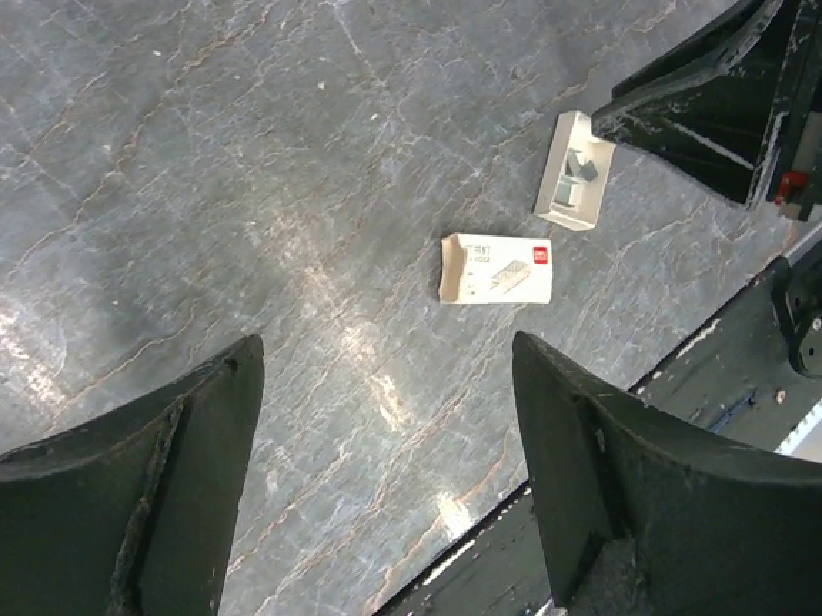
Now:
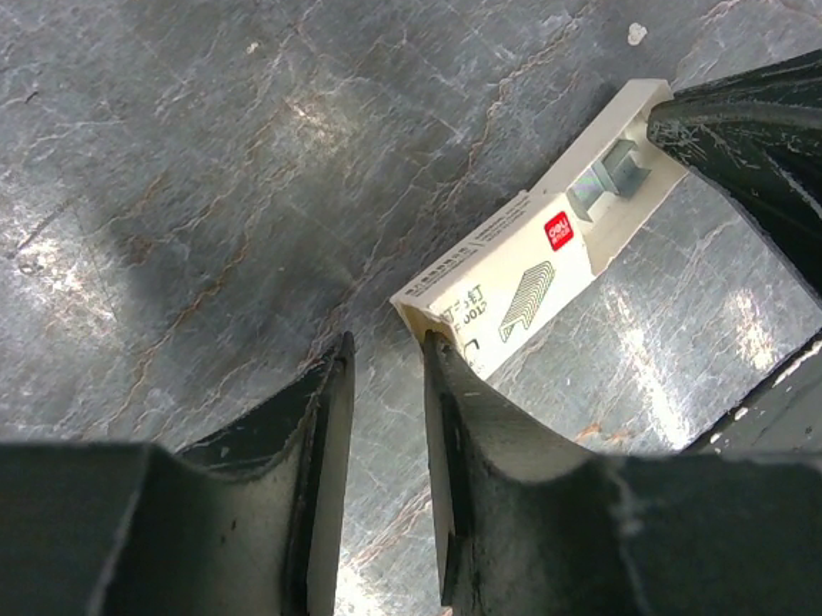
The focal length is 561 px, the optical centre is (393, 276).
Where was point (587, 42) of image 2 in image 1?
[545, 126]
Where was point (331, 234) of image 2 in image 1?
[407, 221]
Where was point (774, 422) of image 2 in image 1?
[680, 386]
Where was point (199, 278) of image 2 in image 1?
[337, 238]
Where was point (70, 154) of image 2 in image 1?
[282, 163]
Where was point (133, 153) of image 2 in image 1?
[312, 165]
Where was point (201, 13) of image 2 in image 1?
[351, 98]
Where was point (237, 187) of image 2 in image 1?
[361, 189]
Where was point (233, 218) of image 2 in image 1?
[357, 206]
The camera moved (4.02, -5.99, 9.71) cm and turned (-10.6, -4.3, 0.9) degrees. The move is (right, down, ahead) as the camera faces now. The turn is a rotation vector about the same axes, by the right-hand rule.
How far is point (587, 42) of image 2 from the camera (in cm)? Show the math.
In image 1: (545, 126)
Lens distortion: small
Without the rotation = (545, 126) rotated by (10.6, 4.3, -0.9) degrees = (601, -1)
Parallax in y = -1 − 42 = -43 px
Pixels from centre = -1 − 276 = -277 px
Depth = (focal length × move down − pixels from centre × move ahead) ÷ parallax = (561 × (-5.99) − (-277) × 9.71) ÷ (-43) = (-3360.39 − (-2689.67)) ÷ (-43) = -670.72 ÷ (-43) = 15.6 cm
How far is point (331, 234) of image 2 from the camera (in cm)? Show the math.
In image 1: (407, 221)
Lens distortion: small
Without the rotation = (407, 221) rotated by (10.6, 4.3, -0.9) degrees = (449, 112)
Parallax in y = 112 − 234 = -122 px
Pixels from centre = 112 − 276 = -164 px
Depth = (focal length × move down − pixels from centre × move ahead) ÷ parallax = (561 × (-5.99) − (-164) × 9.71) ÷ (-122) = (-3360.39 − (-1592.44)) ÷ (-122) = -1767.95 ÷ (-122) = 14.5 cm
